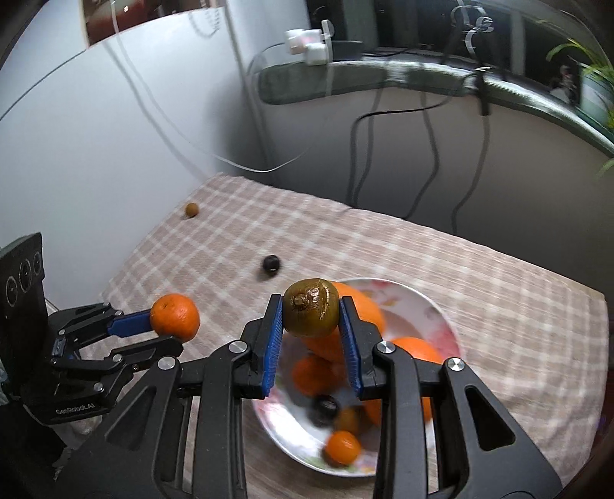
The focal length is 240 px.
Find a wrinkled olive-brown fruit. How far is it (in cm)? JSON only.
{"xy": [310, 309], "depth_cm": 10.7}
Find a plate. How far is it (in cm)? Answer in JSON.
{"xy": [410, 314], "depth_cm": 19.7}
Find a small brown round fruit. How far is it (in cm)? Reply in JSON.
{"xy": [190, 208], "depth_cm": 39.4}
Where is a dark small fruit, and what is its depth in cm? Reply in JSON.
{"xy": [325, 408], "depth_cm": 15.2}
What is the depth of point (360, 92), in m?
0.335
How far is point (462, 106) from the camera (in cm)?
25.3
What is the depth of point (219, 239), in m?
0.345
